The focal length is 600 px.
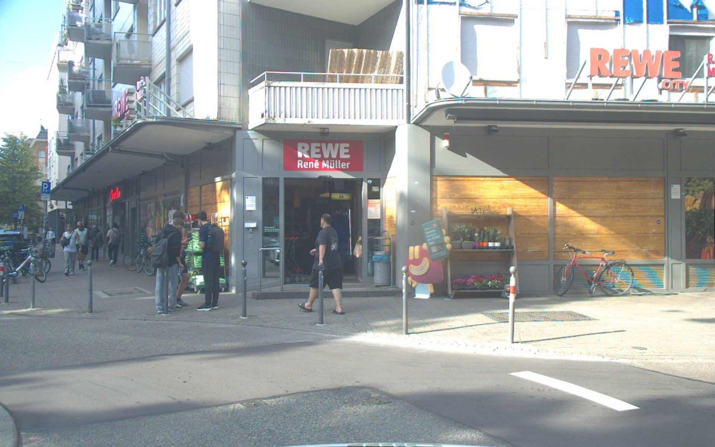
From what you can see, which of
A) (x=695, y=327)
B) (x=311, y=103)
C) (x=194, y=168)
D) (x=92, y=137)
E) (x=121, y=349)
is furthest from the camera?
(x=92, y=137)

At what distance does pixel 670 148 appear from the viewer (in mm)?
13415

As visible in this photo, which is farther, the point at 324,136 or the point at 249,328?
the point at 324,136

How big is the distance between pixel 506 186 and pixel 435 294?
2693 mm

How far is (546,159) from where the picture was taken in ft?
42.9

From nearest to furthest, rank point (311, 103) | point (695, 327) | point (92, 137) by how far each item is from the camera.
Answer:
1. point (695, 327)
2. point (311, 103)
3. point (92, 137)

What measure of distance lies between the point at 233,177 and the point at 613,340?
8.84 metres

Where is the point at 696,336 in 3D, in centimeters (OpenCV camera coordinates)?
(456, 151, 821)

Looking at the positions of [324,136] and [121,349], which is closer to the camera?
[121,349]

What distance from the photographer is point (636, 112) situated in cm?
1150

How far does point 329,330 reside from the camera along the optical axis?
916cm

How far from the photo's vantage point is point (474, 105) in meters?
11.0

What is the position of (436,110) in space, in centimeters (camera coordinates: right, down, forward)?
(137, -196, 1132)

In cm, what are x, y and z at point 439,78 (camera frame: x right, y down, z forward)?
(164, -291, 1293)

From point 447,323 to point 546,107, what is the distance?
14.7 ft

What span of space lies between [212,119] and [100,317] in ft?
16.0

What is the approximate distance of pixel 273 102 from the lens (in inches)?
500

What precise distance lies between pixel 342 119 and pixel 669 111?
6432 mm

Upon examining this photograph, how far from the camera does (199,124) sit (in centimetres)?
1293

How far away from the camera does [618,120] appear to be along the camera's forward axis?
11.5 metres

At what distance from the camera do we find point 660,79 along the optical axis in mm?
11459

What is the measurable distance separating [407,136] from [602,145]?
172 inches
